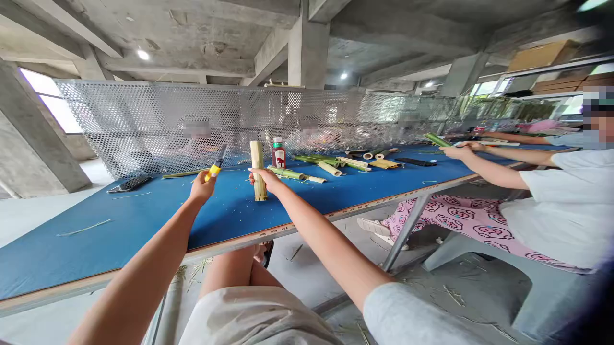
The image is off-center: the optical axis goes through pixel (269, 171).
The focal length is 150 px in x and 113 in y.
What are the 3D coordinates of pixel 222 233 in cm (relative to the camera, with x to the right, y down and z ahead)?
(-10.0, 17.4, 32.3)

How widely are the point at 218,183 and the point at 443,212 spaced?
1.27 metres

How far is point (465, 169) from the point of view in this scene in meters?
0.71

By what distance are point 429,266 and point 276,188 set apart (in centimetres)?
148.5

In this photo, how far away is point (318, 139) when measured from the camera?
5.049 ft

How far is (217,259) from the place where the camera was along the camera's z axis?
426 mm

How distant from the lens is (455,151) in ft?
2.72

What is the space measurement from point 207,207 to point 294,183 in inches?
12.63

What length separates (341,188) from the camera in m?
0.53

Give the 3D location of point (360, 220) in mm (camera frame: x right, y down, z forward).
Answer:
(864, 623, 1459)

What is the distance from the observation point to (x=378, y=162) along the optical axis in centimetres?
78.8

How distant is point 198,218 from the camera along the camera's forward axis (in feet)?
1.24

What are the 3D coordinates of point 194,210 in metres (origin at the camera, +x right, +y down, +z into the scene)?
(-0.166, 0.114, 0.337)

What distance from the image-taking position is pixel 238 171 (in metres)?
0.77

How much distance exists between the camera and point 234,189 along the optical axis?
0.55 meters
